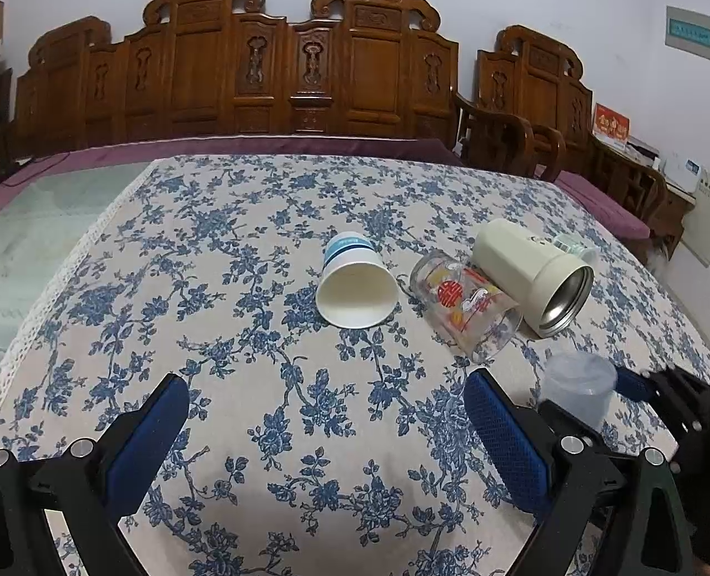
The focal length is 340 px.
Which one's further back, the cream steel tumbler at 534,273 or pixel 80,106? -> Pixel 80,106.
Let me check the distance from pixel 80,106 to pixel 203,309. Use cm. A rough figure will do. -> About 150 cm.
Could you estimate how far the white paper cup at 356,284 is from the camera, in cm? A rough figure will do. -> About 30 cm.
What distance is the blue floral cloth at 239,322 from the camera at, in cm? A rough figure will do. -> About 30 cm.
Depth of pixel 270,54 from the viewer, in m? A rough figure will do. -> About 1.07 m.
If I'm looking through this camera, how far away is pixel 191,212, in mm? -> About 444 mm.
